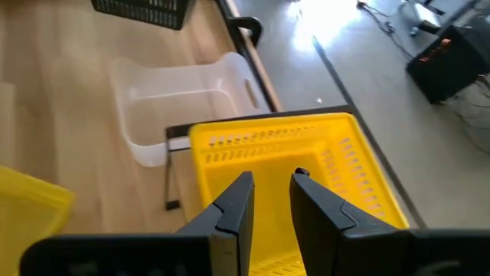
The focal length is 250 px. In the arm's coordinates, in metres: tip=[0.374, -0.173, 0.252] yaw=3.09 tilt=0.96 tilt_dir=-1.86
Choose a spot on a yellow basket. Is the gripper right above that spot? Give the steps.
Yellow basket: at (307, 152)
Going straight down, the gripper lands at: (193, 255)
Offset right in the picture ≈ 0.090 m
Offset up in the picture ≈ 0.085 m
Picture right, in the arm's axes = (cos(yaw), sin(yaw)) = (cos(3.09), sin(3.09)) = (-0.999, 0.052)
Picture up, in the arm's axes = (-sin(yaw), cos(yaw)) = (-0.052, -0.999)
Move = offset right * picture right + offset up * picture up = 0.090 * (-0.999, 0.052) + 0.085 * (-0.052, -0.999) = (-0.094, -0.080) m
Target = tip + move = (0.374, -0.173) + (-0.094, -0.080) = (0.280, -0.253) m
Distance to move = sqrt((-0.094)^2 + (-0.080)^2) = 0.123 m
Lined up (within 0.02 m)? 0.123 >= 0.02, so no
